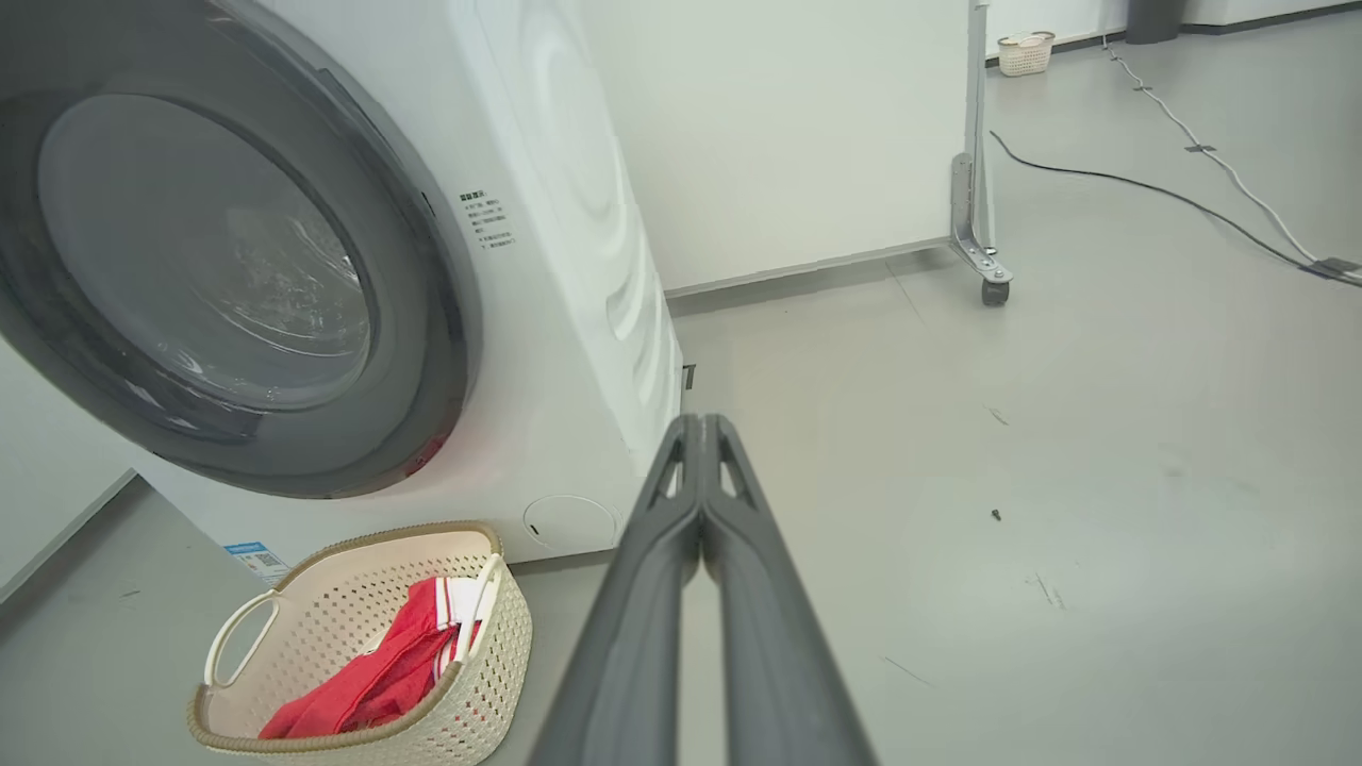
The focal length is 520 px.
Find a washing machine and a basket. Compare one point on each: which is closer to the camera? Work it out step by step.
Washing machine: pixel (333, 288), depth ~ 48.0 cm
Basket: pixel (337, 599), depth ~ 61.2 cm
Comparison: 48.0 < 61.2
Answer: washing machine
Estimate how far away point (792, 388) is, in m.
0.873
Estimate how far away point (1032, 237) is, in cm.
104.4
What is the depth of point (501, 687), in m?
0.502
